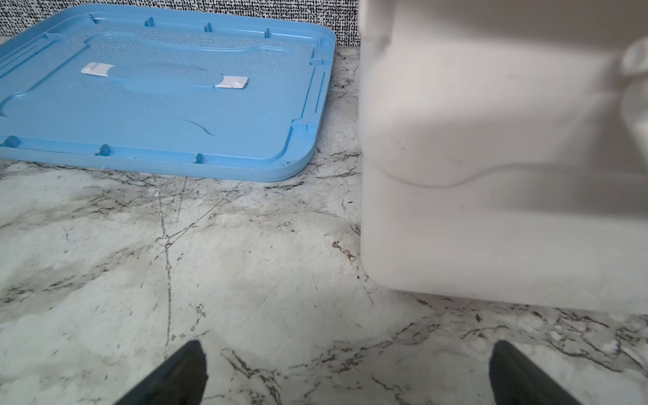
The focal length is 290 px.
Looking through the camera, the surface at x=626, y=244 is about 0.10 m away.
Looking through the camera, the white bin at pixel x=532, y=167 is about 0.08 m away.
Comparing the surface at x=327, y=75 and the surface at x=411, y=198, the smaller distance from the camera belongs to the surface at x=411, y=198.
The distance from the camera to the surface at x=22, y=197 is 0.23 m.
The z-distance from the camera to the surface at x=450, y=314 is 0.17 m.
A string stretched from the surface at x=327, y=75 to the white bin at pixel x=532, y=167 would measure 0.25 m.
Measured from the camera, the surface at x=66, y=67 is 0.32 m away.
